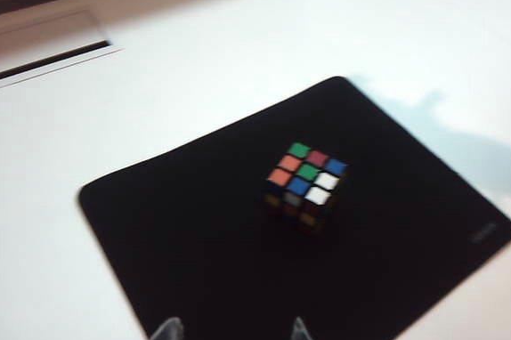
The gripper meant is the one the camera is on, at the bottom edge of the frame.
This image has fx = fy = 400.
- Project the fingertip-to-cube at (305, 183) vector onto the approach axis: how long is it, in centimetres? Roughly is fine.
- Roughly 25 cm
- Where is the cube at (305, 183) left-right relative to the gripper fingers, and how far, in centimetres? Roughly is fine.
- 3 cm right
